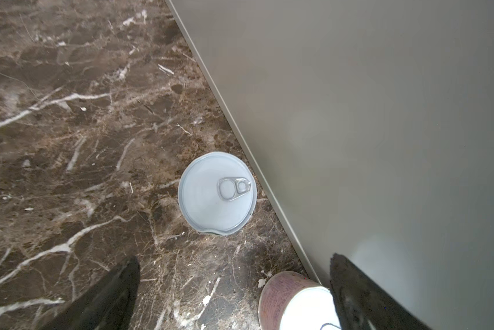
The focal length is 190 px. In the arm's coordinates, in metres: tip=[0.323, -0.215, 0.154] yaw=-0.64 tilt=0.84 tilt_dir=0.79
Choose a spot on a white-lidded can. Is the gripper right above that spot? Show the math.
White-lidded can: pixel (216, 190)
Where the gripper would land: (213, 249)
Error right in the image ≈ -0.002 m
Error up in the image ≈ 0.052 m
Image right, in the arm's axes = (cos(yaw), sin(yaw)) = (cos(-0.64), sin(-0.64)) = (0.802, -0.597)
Image up, in the arm's axes = (-sin(yaw), cos(yaw)) = (0.597, 0.802)
Move = error right * image right + error up * image up = -0.002 * (0.802, -0.597) + 0.052 * (0.597, 0.802) = (0.029, 0.043) m
Target = tip + move = (0.323, -0.215) + (0.029, 0.043) = (0.352, -0.172) m
Distance to move = sqrt(0.029^2 + 0.043^2) = 0.052 m
Lined up (within 0.02 m)? 0.052 >= 0.02, so no
